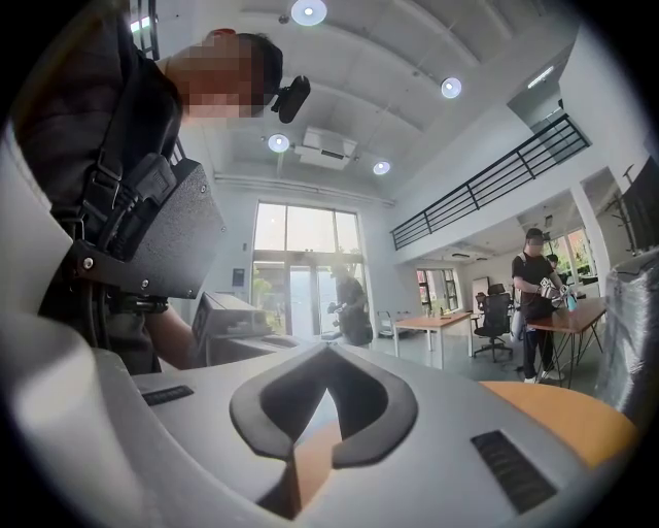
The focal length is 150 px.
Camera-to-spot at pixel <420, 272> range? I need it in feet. Approx. 21.3 feet.
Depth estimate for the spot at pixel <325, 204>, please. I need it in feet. Approx. 18.7 feet.
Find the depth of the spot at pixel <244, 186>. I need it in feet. Approx. 14.9 feet.
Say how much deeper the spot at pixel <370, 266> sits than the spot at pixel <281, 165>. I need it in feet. Approx. 3.7 feet.
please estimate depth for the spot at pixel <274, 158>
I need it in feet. Approx. 15.3 feet.
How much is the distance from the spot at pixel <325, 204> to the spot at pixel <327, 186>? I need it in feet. Approx. 2.3 feet.
